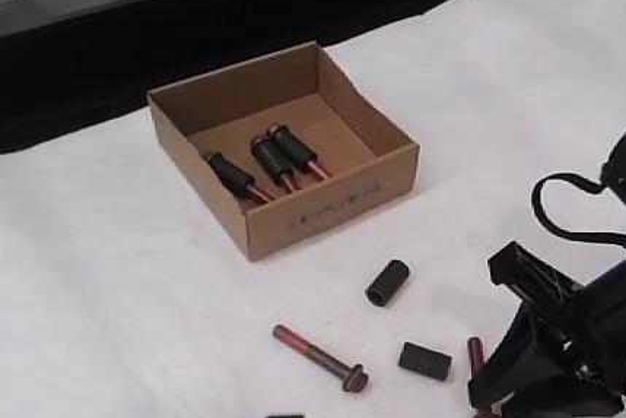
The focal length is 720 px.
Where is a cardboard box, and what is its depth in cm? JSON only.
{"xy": [215, 110], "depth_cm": 60.1}
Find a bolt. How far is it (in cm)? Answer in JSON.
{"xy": [355, 379], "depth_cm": 47.1}
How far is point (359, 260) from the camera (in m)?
0.549
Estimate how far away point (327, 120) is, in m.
0.638
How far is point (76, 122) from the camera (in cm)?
60.9
